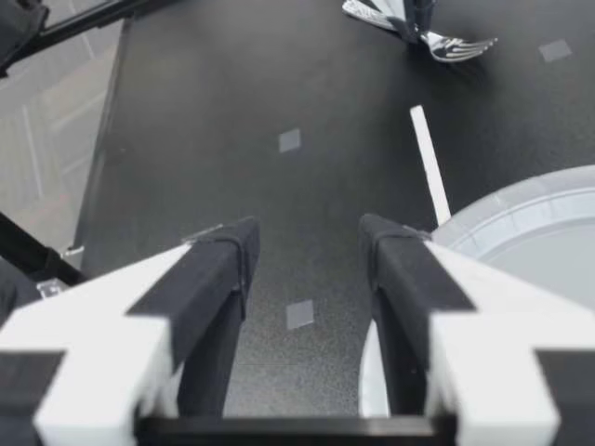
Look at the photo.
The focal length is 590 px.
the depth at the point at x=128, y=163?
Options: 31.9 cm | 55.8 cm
55.8 cm
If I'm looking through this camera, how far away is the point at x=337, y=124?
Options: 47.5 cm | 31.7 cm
47.5 cm
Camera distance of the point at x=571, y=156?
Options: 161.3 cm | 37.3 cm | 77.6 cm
37.3 cm
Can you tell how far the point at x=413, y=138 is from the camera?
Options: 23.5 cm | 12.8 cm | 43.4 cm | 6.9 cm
43.4 cm
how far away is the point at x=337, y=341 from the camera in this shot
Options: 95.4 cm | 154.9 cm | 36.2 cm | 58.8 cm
36.2 cm
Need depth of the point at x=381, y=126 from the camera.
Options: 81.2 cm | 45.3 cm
45.3 cm
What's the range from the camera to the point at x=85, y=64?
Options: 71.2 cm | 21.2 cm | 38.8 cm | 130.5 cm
71.2 cm
